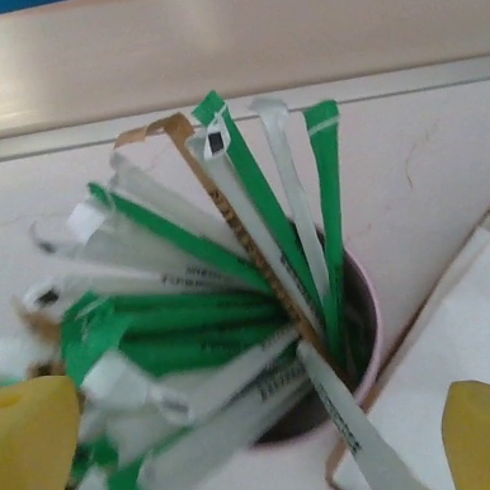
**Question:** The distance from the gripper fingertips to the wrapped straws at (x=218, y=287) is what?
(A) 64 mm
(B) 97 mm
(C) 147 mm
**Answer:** (C)

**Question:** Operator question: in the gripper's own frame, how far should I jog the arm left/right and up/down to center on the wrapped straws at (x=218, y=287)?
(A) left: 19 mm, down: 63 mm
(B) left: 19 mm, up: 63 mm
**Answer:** (A)

